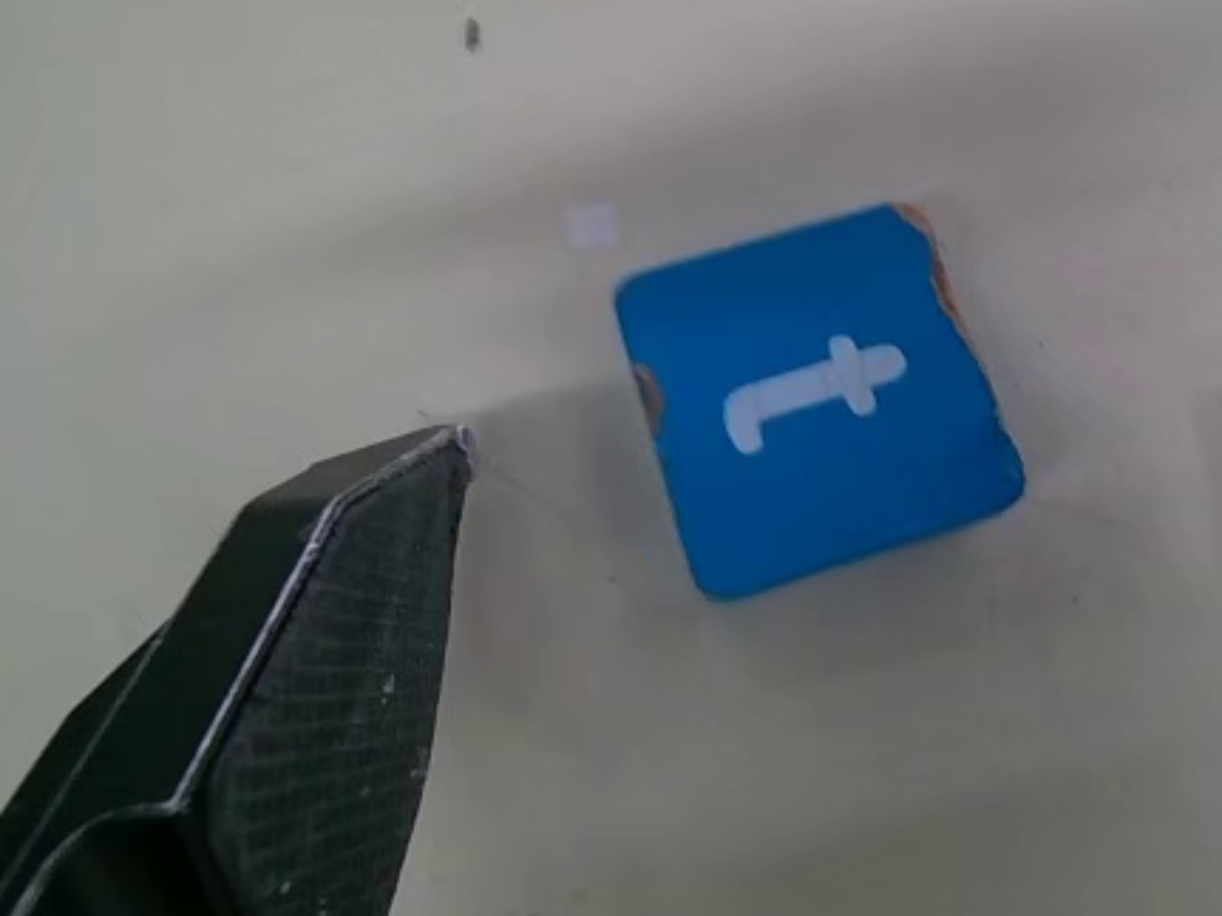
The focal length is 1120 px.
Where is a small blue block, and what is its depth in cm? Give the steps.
Pixel: (826, 426)
Edge pixels: (767, 239), (868, 552)
Apparent span = sqrt((868 - 767)**2 + (552 - 239)**2) = 329 px
Physical span ~ 3.2 cm
Depth = focal length * physical span / apparent span = 1120 * 3.2 / 329 = 10.9 cm
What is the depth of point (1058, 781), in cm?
9.8
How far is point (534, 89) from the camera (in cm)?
11.9
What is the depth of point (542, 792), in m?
0.097
